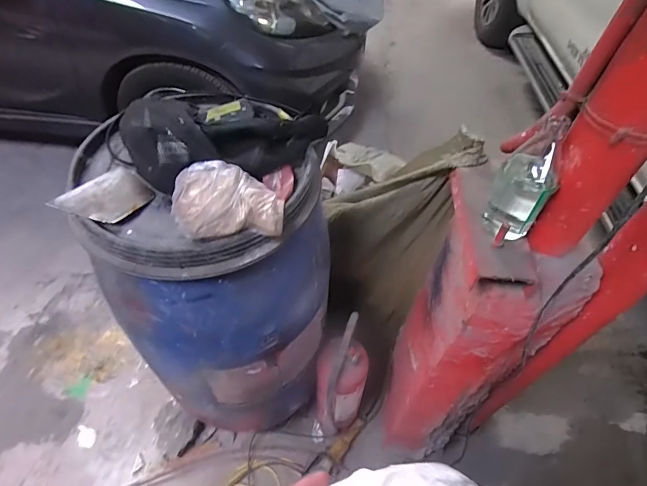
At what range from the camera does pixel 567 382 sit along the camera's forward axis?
1.592 m

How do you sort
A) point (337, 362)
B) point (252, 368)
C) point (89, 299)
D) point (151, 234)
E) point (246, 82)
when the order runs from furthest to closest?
point (246, 82) → point (89, 299) → point (337, 362) → point (252, 368) → point (151, 234)

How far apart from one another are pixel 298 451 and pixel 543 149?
47.12 inches

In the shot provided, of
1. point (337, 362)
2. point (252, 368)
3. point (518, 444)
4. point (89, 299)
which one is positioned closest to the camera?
point (252, 368)

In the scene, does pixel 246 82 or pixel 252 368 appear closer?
pixel 252 368

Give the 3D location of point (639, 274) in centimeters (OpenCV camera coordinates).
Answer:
(43.6, 4.4, 56.9)

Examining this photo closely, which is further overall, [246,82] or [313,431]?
[246,82]

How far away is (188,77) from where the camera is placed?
1.864 m

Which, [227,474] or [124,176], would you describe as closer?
[124,176]

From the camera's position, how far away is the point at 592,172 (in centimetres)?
48.2

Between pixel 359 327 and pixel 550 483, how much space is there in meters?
0.850

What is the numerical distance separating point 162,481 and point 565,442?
4.460 ft

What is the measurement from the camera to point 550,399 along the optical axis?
1586mm

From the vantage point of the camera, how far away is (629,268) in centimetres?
57.4

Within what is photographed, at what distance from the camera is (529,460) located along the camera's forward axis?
135.3 centimetres

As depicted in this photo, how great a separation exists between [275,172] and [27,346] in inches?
55.08

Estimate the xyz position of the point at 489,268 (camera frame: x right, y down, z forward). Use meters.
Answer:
(0.216, 0.033, 0.537)

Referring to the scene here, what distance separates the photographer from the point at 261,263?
0.654 meters

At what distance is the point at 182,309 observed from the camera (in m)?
0.672

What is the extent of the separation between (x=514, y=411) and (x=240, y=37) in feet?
6.120

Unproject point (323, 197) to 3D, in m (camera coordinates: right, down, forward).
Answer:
(0.001, -0.136, 1.243)

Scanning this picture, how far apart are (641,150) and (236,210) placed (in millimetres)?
502

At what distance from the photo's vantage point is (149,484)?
1285 mm
